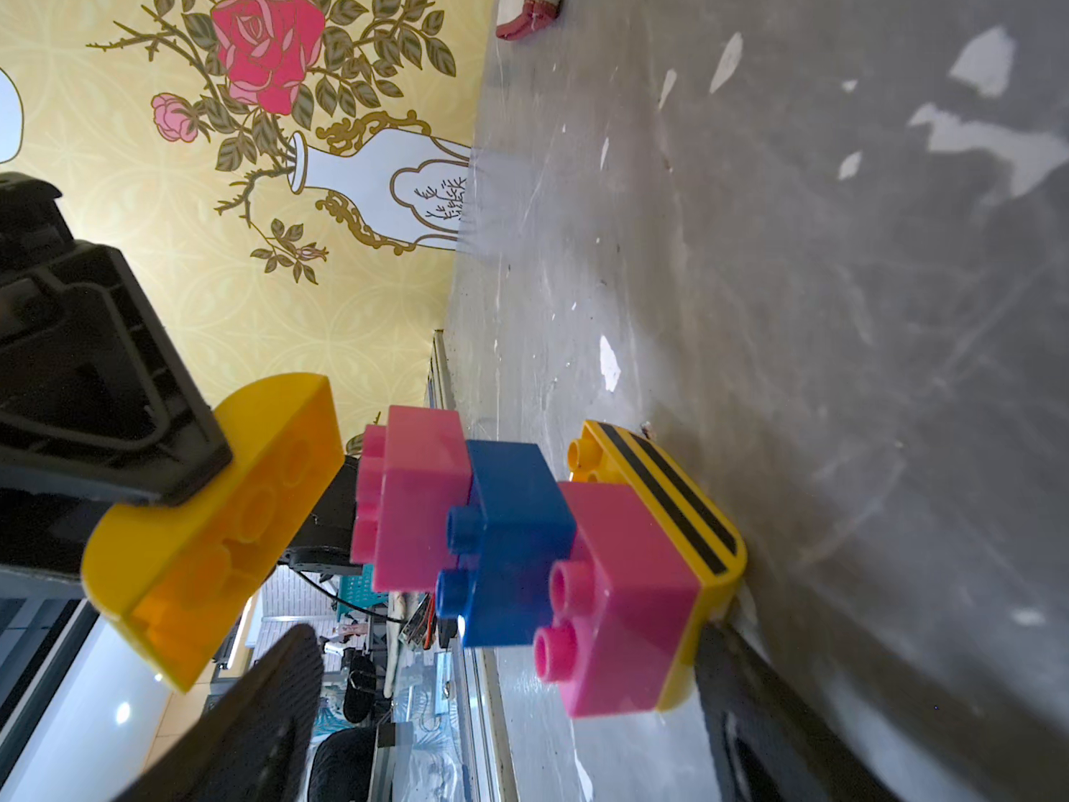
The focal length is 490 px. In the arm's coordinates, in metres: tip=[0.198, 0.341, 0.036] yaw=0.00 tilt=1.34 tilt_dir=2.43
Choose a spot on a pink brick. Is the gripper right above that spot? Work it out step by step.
Pink brick: pixel (625, 597)
Spot straight below the gripper: (504, 649)
Gap right in the image ≈ 0.023 m
Gap up in the image ≈ 0.012 m
Image right, in the arm's axes = (cos(yaw), sin(yaw)) = (cos(0.00), sin(0.00)) = (1.000, 0.000)
Image up, in the arm's axes = (-sin(yaw), cos(yaw)) = (0.000, 1.000)
Move = gap right × image right + gap up × image up = 0.023 × (1.000, 0.000) + 0.012 × (0.000, 1.000) = (0.023, 0.012) m
New position = tip + move = (0.198, 0.341) + (0.023, 0.012) = (0.221, 0.353) m
Length of the move = √(0.023² + 0.012²) = 0.026 m
Lined up (within 0.02 m)? 0.026 ≥ 0.02, so no
